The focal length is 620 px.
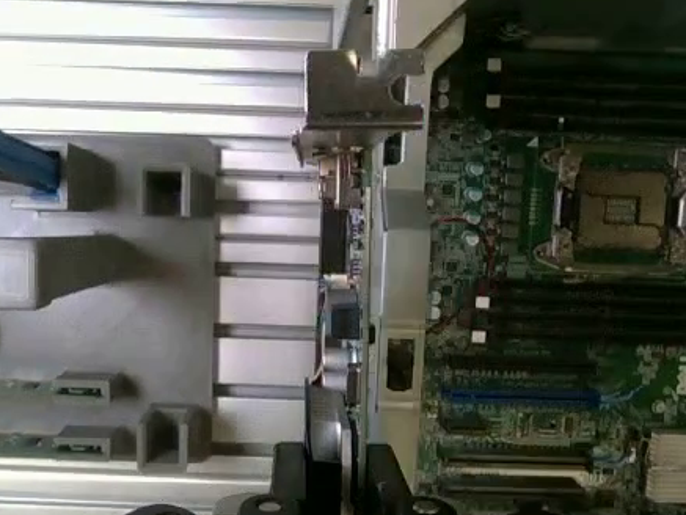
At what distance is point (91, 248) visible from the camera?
0.337m

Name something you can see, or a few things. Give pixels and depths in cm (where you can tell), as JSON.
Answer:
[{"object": "holder", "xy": [43, 303], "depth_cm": 24.3}, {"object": "gpu", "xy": [336, 280]}]

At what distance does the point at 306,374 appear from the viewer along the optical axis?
39.5cm

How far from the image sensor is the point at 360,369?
0.150 meters

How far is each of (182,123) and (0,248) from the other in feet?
0.570

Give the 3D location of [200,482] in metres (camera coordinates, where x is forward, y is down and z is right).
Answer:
(0.393, 0.149, -0.094)

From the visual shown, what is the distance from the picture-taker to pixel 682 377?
396 mm

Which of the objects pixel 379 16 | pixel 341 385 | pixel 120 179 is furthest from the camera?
pixel 120 179

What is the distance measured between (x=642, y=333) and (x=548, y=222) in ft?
0.297

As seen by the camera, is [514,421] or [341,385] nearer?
[341,385]

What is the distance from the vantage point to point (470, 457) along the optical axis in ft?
1.271

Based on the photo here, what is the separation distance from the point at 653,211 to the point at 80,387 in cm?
35.9

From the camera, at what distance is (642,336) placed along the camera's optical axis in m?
0.391

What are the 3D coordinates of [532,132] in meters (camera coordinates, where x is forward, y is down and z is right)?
(0.381, -0.073, 0.111)

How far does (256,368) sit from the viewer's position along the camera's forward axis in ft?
1.292

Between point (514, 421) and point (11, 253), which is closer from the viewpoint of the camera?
point (11, 253)

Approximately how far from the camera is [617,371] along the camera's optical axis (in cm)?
39.3

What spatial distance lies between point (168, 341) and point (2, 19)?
0.226m
